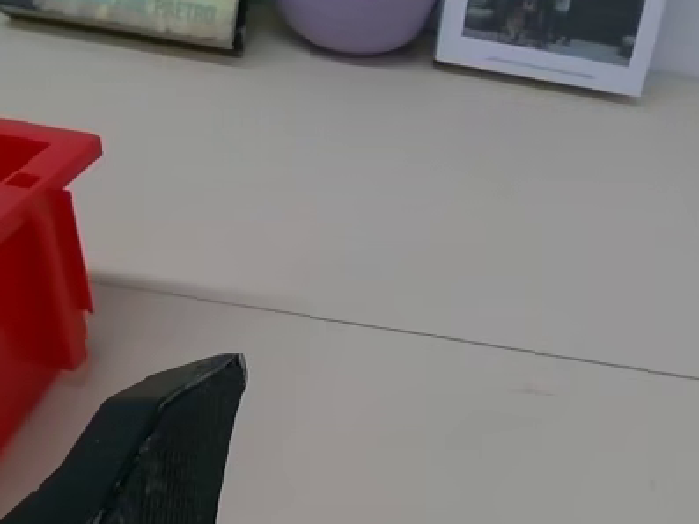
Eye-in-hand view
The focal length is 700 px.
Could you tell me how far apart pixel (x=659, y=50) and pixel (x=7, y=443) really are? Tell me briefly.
It comes to 596 mm.
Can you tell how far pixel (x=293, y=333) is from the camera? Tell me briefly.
About 296 mm from the camera.
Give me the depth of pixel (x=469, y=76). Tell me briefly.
That's 558 mm.
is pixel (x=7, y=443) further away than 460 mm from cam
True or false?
False.
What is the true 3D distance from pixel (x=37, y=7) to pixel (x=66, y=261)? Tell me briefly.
Straight line: 339 mm.
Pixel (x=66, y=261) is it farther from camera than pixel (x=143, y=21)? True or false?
False.
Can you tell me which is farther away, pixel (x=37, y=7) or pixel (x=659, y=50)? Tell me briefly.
Farther: pixel (x=659, y=50)
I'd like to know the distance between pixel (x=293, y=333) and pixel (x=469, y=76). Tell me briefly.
About 338 mm apart.
